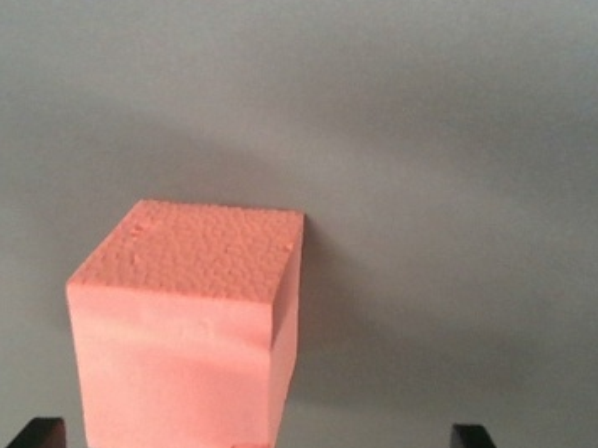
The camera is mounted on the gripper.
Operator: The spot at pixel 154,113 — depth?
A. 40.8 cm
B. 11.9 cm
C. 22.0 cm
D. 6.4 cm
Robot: C.
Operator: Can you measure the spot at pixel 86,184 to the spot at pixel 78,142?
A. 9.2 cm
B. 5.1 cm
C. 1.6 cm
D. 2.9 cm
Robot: C.
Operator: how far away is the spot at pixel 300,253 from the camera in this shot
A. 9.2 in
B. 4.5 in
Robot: A.
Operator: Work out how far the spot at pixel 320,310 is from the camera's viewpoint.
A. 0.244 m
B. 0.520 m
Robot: A.
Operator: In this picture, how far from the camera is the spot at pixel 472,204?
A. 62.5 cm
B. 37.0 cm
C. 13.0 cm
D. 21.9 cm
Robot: D.
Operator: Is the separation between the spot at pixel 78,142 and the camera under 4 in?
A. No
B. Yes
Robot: A.
